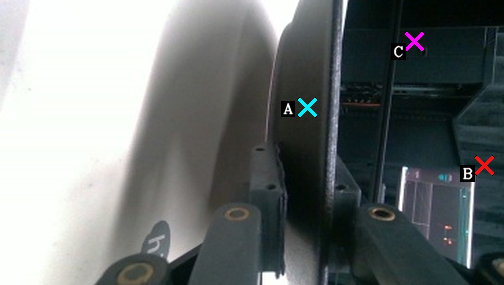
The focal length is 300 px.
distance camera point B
approx. 1.80 m

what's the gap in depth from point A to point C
approx. 1.34 m

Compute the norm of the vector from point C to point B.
approx. 1.00 m

